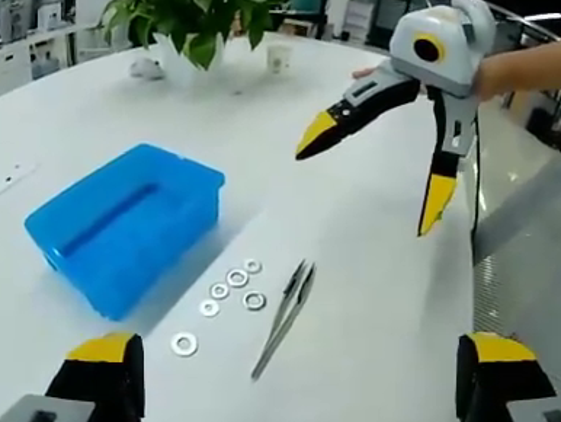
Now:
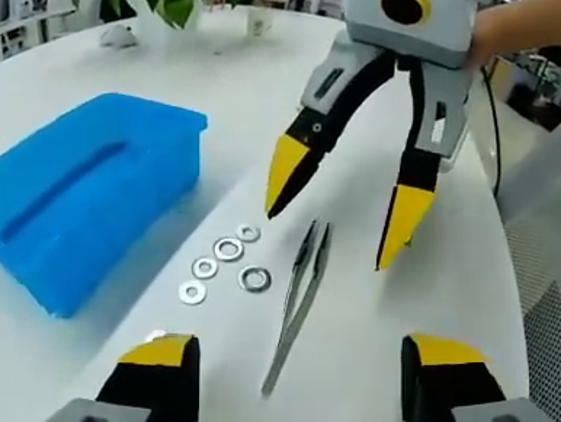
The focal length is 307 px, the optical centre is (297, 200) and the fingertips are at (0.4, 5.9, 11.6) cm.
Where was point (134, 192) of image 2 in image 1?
[167, 232]
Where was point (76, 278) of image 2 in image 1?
[124, 292]
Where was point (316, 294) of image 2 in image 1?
[298, 315]
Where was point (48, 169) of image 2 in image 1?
[96, 205]
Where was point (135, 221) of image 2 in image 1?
[168, 253]
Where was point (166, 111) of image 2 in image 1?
[192, 167]
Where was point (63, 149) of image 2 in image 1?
[108, 190]
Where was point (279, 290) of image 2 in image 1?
[271, 310]
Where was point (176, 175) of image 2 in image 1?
[199, 220]
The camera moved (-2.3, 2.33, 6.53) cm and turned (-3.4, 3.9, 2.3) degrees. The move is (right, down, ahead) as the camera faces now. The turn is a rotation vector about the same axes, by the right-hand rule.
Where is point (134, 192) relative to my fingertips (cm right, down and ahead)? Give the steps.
In image 1: (167, 232)
Lens distortion: too large to triangulate
Depth by eye ≈ 16.0 cm
Right of the camera ≈ -9.4 cm
Down from the camera ≈ -0.5 cm
Offset = (right, down, depth) − fingertips = (-9.4, -0.5, 16.0) − (0.4, 5.9, 11.6) = (-9.8, -6.4, 4.4) cm
Would closing now pinch that exact spot? no
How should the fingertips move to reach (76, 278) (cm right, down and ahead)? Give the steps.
In image 1: (124, 292)
Lens distortion: too large to triangulate
Depth by eye ≈ 12.7 cm
Right of the camera ≈ -11.6 cm
Down from the camera ≈ 4.1 cm
Offset = (right, down, depth) − fingertips = (-11.6, 4.1, 12.7) − (0.4, 5.9, 11.6) = (-12.0, -1.8, 1.1) cm
Would closing now pinch that exact spot? no
